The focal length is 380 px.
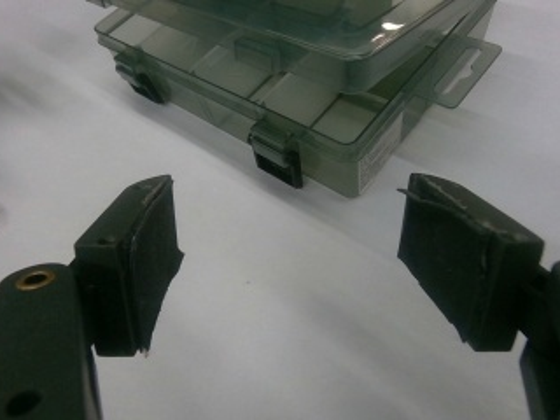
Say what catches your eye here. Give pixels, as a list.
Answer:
- box [303,79]

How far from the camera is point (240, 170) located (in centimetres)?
20.5

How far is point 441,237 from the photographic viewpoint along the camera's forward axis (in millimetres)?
89

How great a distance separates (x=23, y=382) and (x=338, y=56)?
113 millimetres

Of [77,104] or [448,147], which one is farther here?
[77,104]

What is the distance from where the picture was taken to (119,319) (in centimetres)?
7.2

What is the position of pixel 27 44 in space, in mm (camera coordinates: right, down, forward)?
(-227, -149, 329)

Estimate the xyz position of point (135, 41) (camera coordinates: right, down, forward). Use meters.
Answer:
(-0.099, -0.115, 0.254)

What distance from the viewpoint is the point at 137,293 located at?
74mm

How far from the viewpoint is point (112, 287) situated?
0.070m

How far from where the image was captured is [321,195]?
187 mm

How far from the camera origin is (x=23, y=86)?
0.294m

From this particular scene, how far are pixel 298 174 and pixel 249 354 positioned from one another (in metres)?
0.082

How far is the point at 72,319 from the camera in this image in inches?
2.31

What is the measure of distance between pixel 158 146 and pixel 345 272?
0.137 metres

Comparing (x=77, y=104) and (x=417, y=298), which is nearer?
(x=417, y=298)

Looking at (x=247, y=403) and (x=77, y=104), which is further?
(x=77, y=104)

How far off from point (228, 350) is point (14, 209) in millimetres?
167
